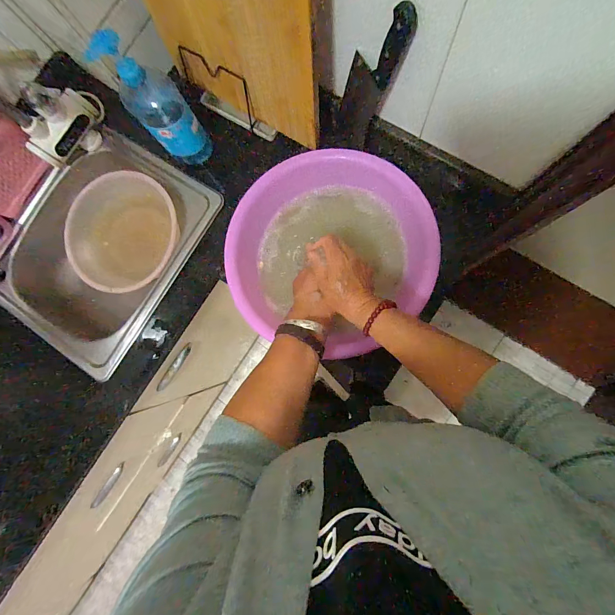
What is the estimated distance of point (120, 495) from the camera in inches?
33.75

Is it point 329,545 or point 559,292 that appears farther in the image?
point 559,292

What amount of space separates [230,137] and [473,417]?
648 millimetres

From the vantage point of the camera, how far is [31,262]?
710mm

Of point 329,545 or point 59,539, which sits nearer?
point 329,545

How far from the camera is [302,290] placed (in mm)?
448

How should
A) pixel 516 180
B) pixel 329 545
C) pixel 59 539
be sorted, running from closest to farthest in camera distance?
pixel 329 545 < pixel 516 180 < pixel 59 539

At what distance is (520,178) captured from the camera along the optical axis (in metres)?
0.489

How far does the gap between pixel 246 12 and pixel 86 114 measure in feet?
1.260

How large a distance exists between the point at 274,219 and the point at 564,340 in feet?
1.651

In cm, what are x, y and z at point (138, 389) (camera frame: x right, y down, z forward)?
(-33.1, 16.1, 62.9)

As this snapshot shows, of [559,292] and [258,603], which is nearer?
[258,603]

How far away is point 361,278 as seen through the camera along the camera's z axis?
42.6 cm

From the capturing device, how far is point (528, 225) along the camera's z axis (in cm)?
51.1

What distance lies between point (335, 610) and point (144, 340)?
0.582m

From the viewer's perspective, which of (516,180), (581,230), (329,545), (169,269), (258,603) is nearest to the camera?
(258,603)

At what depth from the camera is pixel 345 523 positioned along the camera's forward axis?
18.6cm

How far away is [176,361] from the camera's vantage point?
718mm

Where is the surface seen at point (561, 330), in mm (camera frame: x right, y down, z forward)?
(388, 36, 488)

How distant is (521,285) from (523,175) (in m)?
0.173

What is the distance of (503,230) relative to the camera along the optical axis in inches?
21.39

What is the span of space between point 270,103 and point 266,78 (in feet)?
0.149

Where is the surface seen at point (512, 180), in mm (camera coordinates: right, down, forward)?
(320, -198, 500)
